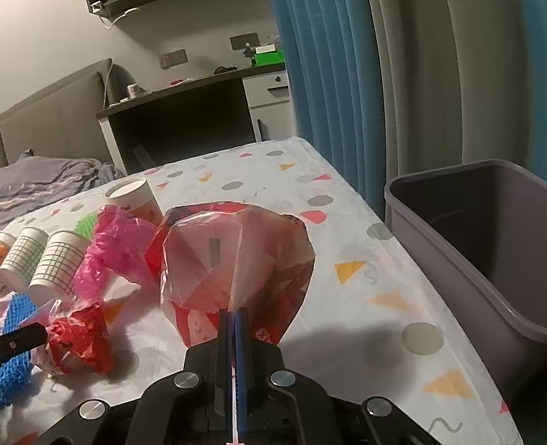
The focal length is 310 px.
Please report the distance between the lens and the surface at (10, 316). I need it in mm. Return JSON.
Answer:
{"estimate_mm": 248}
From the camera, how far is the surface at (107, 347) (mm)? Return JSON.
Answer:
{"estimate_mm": 195}
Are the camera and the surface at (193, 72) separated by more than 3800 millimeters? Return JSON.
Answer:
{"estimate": false}
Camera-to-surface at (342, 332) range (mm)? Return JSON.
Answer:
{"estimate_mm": 202}
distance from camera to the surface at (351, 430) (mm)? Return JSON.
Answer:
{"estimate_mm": 65}
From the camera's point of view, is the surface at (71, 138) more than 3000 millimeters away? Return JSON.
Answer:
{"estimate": false}
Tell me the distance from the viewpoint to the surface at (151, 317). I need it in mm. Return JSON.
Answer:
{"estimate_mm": 240}
